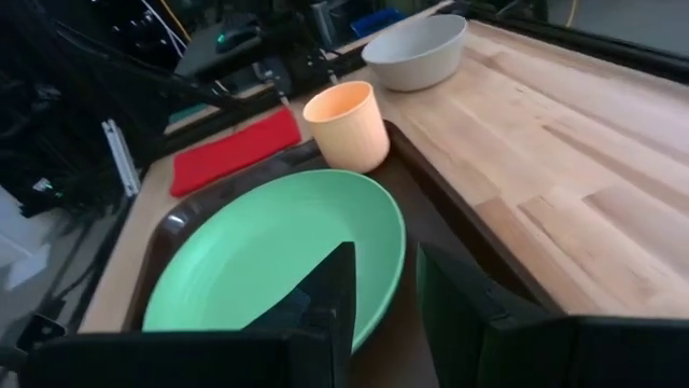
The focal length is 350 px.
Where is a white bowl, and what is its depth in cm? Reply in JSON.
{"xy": [424, 64], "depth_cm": 50.8}
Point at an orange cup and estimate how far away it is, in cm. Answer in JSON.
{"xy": [342, 118], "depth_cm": 37.3}
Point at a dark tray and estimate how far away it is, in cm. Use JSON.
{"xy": [391, 361], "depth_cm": 25.3}
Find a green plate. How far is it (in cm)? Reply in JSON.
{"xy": [266, 238], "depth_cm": 40.0}
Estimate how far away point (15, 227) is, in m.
2.64
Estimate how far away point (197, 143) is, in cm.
72.3
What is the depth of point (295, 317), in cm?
6.1
